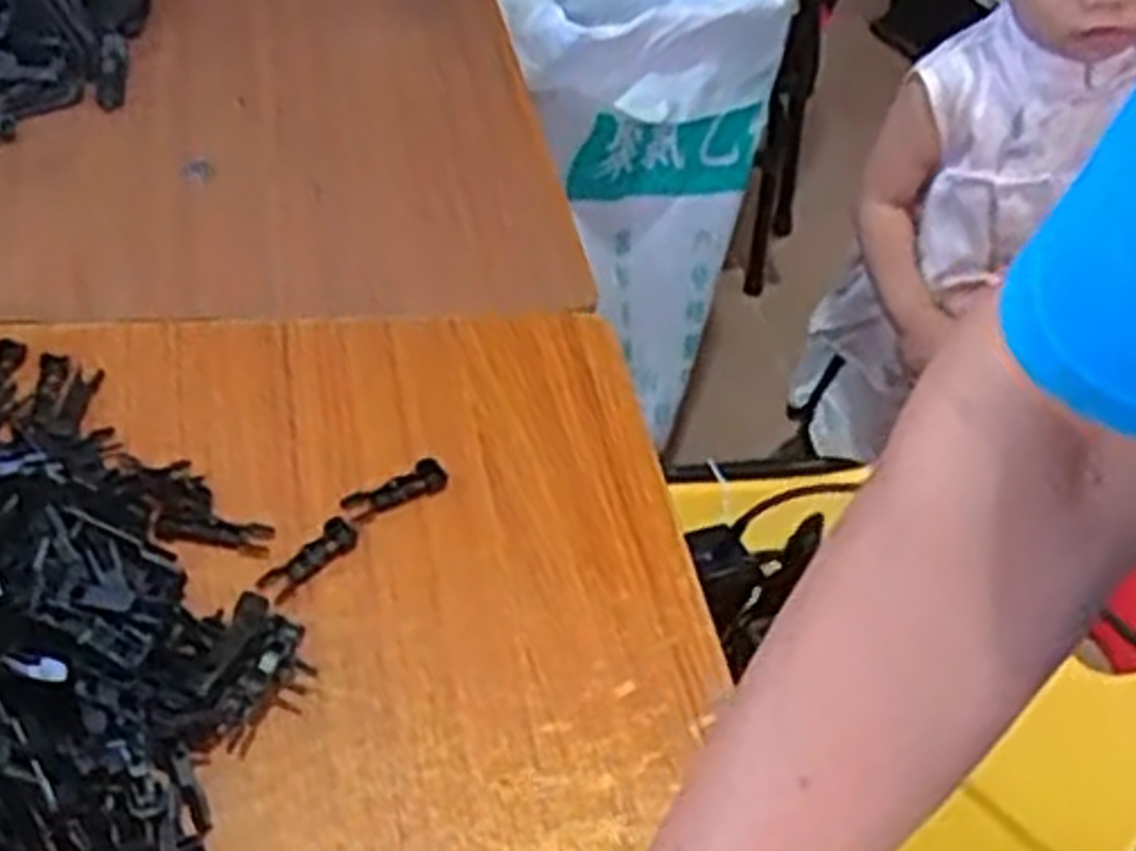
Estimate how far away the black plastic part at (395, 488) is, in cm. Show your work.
Opposite edges: (341, 517), (445, 467)
True span ≈ 5.6 cm
Span in the image = √((445 − 341)² + (517 − 467)²) = 115 px
Focal length ≈ 1320 px
Distance = focal length × true span ÷ span in the image = 1320 × 5.6 ÷ 115 = 64.3 cm
